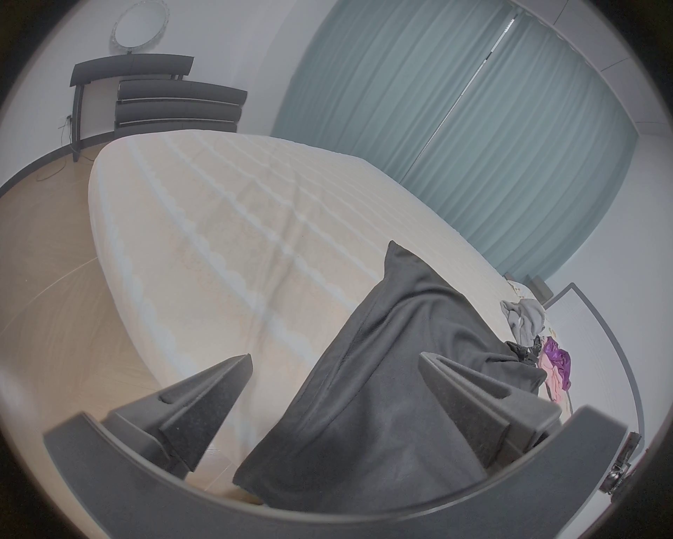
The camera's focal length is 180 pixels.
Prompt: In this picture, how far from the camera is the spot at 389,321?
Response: About 18.9 centimeters

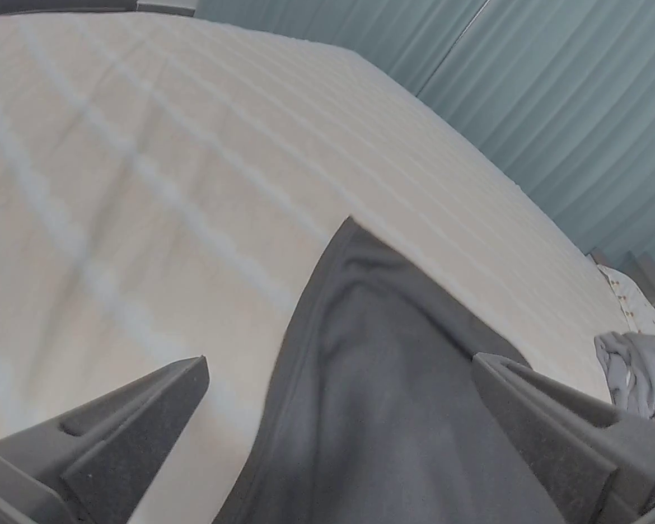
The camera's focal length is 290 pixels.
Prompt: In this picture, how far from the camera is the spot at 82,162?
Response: About 16.3 centimeters

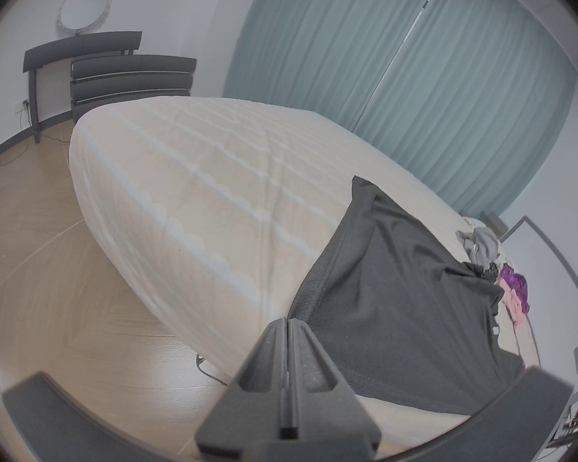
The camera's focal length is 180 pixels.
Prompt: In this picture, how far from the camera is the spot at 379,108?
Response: About 125.1 centimeters

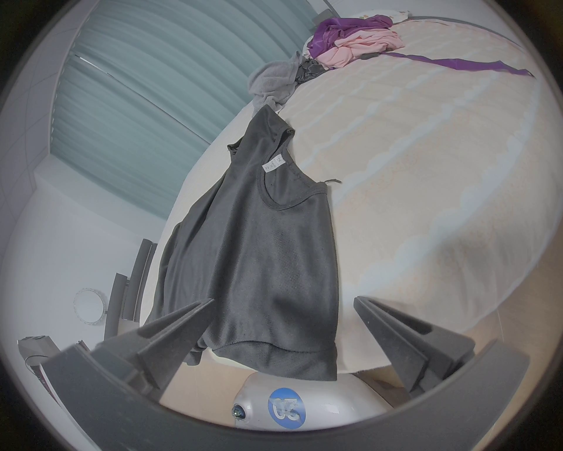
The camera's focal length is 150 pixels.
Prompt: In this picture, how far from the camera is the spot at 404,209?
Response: About 8.7 centimeters

